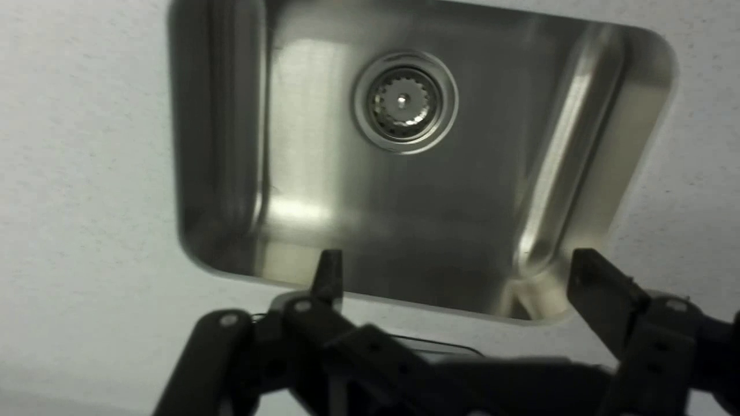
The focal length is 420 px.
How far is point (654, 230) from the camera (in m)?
0.35
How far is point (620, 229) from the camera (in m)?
0.35
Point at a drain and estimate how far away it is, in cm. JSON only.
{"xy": [404, 90], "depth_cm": 48.3}
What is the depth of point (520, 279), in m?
0.51
